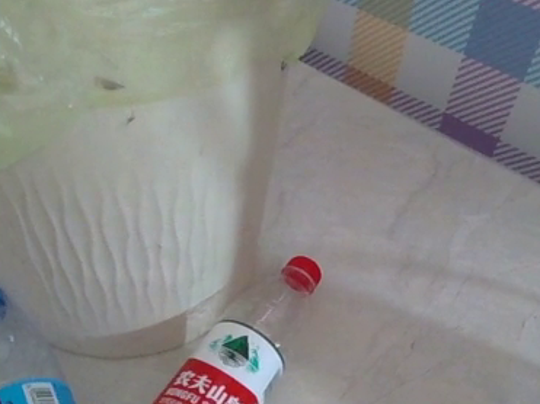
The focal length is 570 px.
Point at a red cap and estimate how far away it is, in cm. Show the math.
Position in the image: (300, 273)
Edge pixels: (285, 265), (319, 282)
Span in the image = sqrt((319 - 285)**2 + (282 - 265)**2) = 38 px
True span ~ 3.2 cm
Depth = focal length * true span / span in the image = 570 * 3.2 / 38 = 48.0 cm
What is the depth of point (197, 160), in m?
0.337
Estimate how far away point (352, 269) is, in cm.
55.3
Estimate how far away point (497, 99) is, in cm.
75.8
